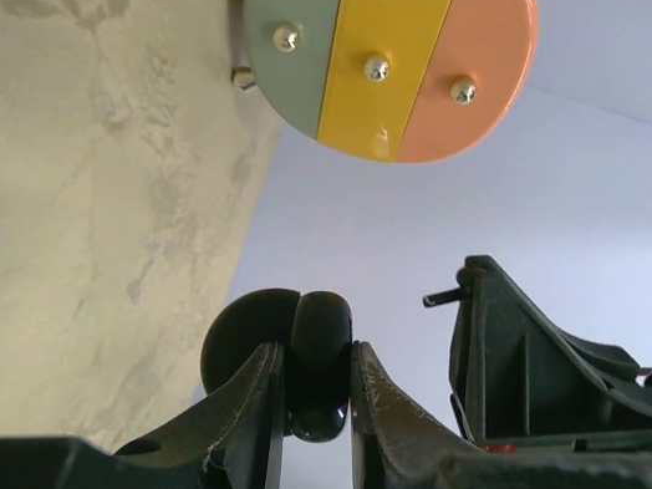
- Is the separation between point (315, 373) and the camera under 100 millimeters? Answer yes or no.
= No
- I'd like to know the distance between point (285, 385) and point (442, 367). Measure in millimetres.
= 696
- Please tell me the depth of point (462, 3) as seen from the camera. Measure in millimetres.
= 355
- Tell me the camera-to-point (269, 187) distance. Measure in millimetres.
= 796
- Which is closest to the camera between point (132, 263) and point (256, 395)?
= point (256, 395)
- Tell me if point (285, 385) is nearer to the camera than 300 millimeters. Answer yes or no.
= Yes
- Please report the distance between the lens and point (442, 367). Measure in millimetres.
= 787
